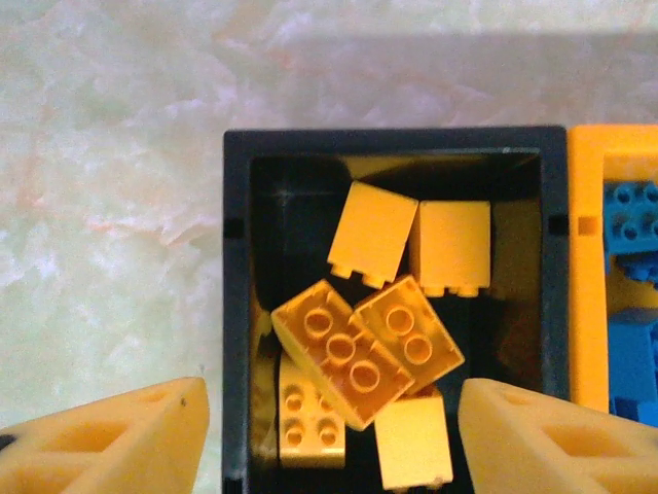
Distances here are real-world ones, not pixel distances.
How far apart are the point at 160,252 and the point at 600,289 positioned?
0.665ft

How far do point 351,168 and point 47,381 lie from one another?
8.01 inches

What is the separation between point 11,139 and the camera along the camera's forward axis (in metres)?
0.223

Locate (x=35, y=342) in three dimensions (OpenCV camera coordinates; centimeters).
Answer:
(-16.2, 5.3, 22.1)

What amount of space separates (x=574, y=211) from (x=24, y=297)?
0.269m

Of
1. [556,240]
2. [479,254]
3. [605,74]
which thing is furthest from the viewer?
[605,74]

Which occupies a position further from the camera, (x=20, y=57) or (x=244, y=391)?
(x=20, y=57)

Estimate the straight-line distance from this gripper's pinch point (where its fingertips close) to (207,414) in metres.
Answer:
0.032

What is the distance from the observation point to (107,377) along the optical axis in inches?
8.64

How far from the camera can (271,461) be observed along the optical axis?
0.580ft

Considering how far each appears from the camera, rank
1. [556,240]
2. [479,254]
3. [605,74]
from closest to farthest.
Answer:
[556,240], [479,254], [605,74]

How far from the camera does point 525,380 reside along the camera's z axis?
14.9 cm

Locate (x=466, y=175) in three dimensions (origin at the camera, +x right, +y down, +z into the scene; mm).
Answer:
(57, -29, 167)

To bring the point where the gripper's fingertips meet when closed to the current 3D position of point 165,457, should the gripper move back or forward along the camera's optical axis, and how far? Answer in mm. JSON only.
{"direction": "back", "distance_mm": 22}

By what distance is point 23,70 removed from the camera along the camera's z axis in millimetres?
224

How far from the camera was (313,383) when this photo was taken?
191 mm

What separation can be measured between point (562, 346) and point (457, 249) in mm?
60

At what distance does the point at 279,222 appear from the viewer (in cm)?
21.2

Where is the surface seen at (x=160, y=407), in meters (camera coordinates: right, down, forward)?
(-0.031, 0.029, 0.074)

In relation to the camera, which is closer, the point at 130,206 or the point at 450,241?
the point at 450,241

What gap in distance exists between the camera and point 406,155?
0.141 meters

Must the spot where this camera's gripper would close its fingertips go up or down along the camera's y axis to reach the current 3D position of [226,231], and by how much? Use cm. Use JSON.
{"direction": "up", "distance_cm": 3.5}

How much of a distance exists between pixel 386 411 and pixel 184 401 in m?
0.122

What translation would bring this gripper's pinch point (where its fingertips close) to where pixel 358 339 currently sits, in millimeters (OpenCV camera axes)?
(12, 12, 88)

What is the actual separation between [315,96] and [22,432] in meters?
0.196

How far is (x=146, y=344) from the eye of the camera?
0.219m
